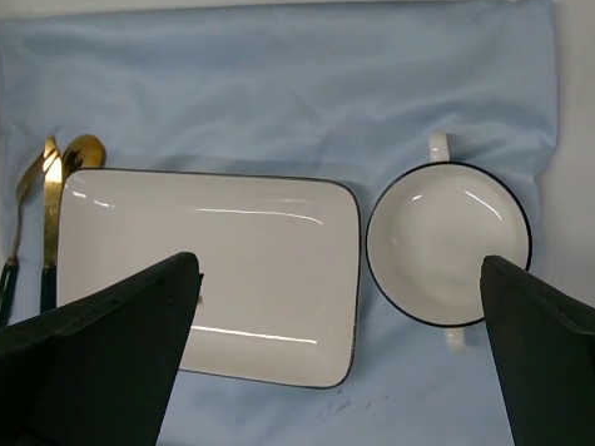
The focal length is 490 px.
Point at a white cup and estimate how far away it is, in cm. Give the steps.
Location: (449, 241)
Edges: (392, 304), (499, 179)
Size in pixels = √((499 − 392)² + (304 − 179)²) = 165 px
Actual size ≈ 10.7 cm
Depth = focal length × actual size ÷ size in pixels = 490 × 10.7 ÷ 165 = 31.8 cm
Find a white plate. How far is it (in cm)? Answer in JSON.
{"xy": [214, 274], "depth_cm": 39.0}
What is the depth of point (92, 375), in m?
0.091
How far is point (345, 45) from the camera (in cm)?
36.7
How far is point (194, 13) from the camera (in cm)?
39.2
